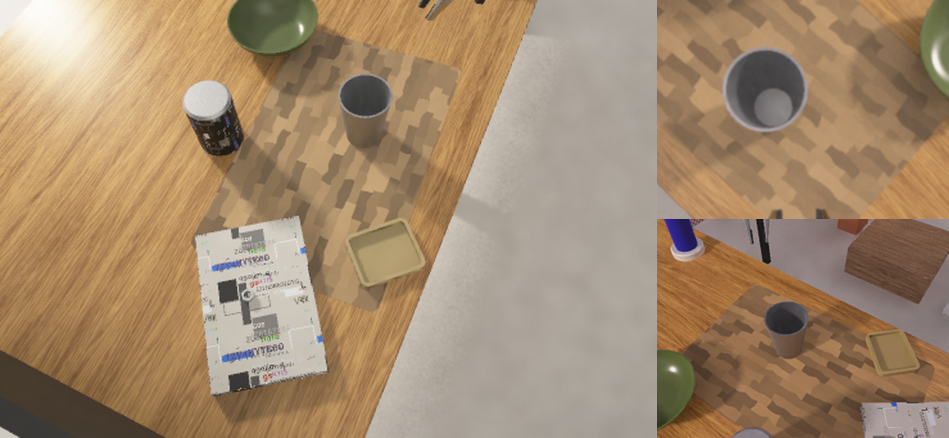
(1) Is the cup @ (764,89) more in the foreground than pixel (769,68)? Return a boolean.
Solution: false
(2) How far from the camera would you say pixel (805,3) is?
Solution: 378mm
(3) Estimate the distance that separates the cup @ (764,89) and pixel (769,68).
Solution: 58mm
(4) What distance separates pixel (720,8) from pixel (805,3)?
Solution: 116mm
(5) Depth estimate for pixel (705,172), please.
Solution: 333mm
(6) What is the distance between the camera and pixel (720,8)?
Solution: 372mm
